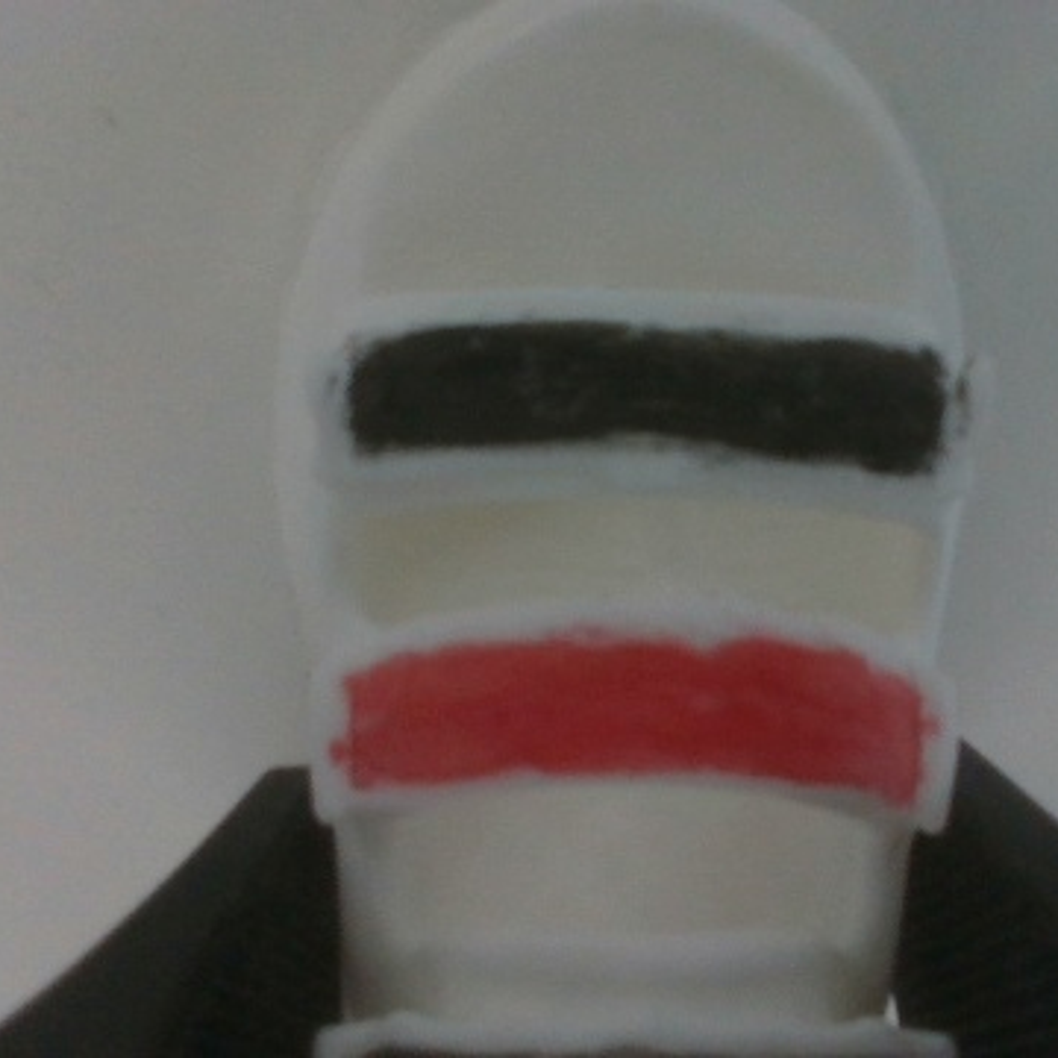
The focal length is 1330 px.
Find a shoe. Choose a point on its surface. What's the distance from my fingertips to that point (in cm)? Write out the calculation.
Where the fingertips would meet: at (635, 855), depth ≈ 11.9 cm
Shoe: at (624, 559), depth ≈ 8.5 cm
Ahead = object depth − fingertip depth = 8.5 − 11.9 = -3.4 cm
Right of the fingertips ≈ -0.2 cm
Down from the fingertips ≈ -2.7 cm
Straight-line distance = √(ahead² + right² + down²) = √((-3.4)² + (-0.2)² + (-2.7)²) = 4.3 cm
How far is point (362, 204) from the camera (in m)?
0.092
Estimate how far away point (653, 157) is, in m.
0.088
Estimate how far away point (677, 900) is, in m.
0.082
